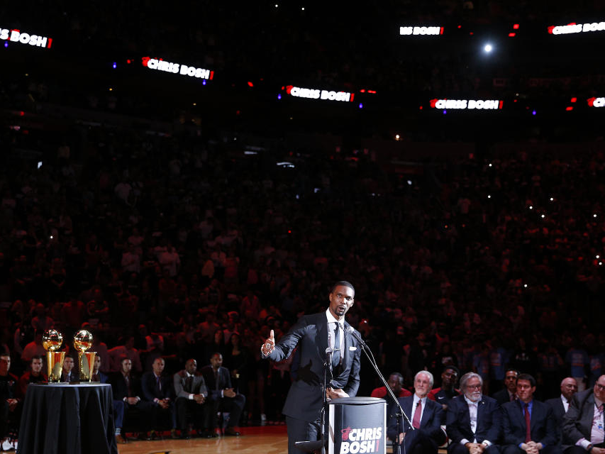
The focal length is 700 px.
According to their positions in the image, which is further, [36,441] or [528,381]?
[528,381]

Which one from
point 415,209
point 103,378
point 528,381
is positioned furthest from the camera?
point 415,209

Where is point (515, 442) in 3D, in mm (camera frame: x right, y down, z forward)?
(2556, 2577, 8444)

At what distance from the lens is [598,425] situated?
8.50 metres

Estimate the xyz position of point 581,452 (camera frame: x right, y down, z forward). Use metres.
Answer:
(3.27, 2.64, 8.26)

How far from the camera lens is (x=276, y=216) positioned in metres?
20.2

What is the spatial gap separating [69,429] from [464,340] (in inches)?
404

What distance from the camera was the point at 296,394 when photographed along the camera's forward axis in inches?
208

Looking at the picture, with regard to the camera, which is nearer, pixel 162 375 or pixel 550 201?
pixel 162 375

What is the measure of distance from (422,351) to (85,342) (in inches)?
364

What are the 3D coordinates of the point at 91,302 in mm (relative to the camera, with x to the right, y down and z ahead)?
(-3904, 1396, 12986)

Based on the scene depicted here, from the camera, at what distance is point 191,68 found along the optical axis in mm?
25306

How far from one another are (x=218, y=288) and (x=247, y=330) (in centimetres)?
228

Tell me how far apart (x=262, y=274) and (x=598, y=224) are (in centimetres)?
1161

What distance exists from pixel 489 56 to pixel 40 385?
3032cm

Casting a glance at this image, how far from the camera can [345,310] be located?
5.21 meters

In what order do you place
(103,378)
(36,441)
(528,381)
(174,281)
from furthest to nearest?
(174,281), (103,378), (528,381), (36,441)

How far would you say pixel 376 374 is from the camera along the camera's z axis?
543 inches

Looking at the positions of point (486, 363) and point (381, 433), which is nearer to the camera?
point (381, 433)

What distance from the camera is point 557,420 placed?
903cm

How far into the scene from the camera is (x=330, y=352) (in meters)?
4.73

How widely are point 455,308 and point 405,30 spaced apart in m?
17.9

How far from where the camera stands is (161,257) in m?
15.9
